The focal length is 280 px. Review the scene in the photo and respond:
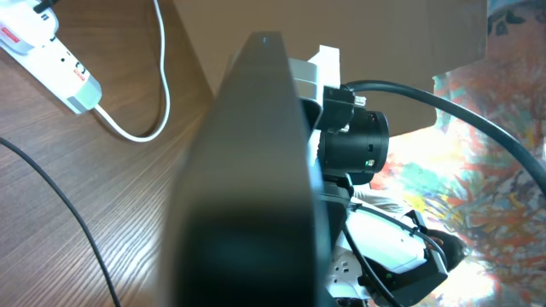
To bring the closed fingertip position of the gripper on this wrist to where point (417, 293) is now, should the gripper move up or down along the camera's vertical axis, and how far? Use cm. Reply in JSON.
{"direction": "down", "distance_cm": 14.2}

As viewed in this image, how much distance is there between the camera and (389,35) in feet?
2.415

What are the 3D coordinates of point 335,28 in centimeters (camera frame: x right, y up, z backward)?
(16.8, 33.8, -74.0)

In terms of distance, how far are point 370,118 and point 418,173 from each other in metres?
2.445

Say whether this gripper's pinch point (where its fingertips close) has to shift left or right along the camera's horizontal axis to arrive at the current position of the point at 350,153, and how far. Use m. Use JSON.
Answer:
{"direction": "right", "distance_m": 0.064}

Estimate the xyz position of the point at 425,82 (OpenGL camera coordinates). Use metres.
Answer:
(0.435, 0.207, -0.786)

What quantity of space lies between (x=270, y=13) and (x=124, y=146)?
1.702 ft

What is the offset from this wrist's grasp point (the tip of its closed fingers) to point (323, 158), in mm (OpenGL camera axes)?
(42, 31, -132)

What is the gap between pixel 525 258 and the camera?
8.133ft

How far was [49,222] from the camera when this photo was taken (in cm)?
34.2

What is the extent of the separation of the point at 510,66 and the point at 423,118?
1.799m

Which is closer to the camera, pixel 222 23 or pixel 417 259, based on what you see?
pixel 417 259

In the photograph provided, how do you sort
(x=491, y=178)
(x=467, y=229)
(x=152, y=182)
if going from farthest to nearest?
(x=467, y=229) → (x=491, y=178) → (x=152, y=182)

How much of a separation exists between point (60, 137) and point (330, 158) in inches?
14.80

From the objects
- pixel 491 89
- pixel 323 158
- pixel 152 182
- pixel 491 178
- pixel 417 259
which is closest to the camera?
pixel 323 158

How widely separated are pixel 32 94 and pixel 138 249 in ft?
0.906

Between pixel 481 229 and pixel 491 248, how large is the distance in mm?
226

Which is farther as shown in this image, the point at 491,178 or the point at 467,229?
the point at 467,229

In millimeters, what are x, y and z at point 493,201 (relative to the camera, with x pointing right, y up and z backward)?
(1909, -411, -2370)

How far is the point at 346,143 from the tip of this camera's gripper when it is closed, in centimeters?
14.7

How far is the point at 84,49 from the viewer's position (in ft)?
1.472

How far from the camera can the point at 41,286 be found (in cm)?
31.9

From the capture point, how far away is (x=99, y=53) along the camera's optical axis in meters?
0.477

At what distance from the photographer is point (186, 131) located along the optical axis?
68.4 centimetres

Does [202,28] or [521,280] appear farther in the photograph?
[521,280]

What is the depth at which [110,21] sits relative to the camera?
0.521 meters

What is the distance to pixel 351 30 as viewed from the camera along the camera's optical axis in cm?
73.9
